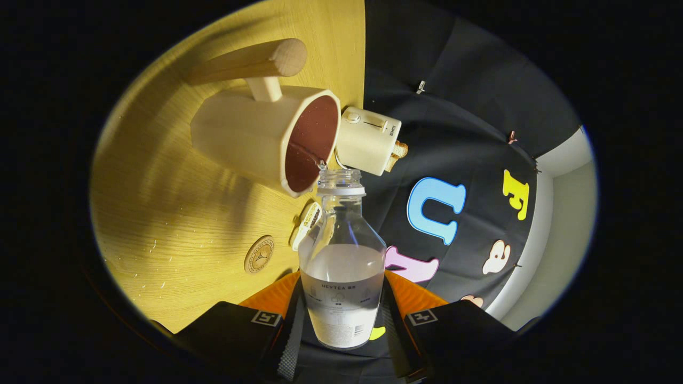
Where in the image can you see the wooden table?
(171, 214)

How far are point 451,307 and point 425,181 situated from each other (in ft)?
2.637

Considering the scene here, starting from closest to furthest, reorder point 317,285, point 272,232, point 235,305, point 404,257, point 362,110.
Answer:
1. point 235,305
2. point 317,285
3. point 272,232
4. point 362,110
5. point 404,257

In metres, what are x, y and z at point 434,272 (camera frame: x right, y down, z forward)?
(0.435, 0.412, 0.708)

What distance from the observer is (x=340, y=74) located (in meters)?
0.314

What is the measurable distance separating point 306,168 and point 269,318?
116mm

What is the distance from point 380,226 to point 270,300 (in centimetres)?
70.0

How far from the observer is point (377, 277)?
102 millimetres

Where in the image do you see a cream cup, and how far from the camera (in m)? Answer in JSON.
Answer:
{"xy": [251, 136], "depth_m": 0.070}

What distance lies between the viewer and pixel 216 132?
7.6cm

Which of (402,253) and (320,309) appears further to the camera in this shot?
(402,253)

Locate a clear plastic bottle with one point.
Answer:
(343, 267)

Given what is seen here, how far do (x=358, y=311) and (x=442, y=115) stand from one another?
3.797ft

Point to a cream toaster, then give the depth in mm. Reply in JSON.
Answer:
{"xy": [369, 140], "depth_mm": 404}

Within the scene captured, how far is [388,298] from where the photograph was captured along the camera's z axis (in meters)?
0.095

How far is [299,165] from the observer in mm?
125

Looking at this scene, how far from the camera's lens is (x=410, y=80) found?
763mm

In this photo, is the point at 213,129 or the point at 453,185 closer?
the point at 213,129

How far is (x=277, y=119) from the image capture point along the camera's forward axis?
66mm

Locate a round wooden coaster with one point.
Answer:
(260, 255)

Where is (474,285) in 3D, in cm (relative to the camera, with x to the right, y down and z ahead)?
(74.9, 57.8, 68.3)

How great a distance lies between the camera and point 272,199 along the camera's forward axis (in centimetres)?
28.1
